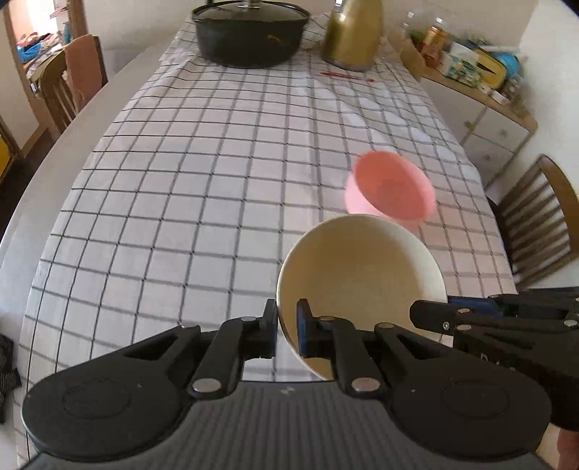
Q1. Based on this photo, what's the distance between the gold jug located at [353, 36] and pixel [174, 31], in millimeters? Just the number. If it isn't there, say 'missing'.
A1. 734

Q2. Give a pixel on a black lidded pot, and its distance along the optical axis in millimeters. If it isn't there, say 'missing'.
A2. [250, 32], 406 mm

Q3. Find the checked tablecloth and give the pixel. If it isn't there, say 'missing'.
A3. [203, 188]

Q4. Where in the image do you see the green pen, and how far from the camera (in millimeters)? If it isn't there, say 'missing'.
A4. missing

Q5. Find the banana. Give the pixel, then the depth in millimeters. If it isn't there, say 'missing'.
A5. missing

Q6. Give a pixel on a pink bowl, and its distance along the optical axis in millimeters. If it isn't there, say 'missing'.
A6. [391, 188], 343 mm

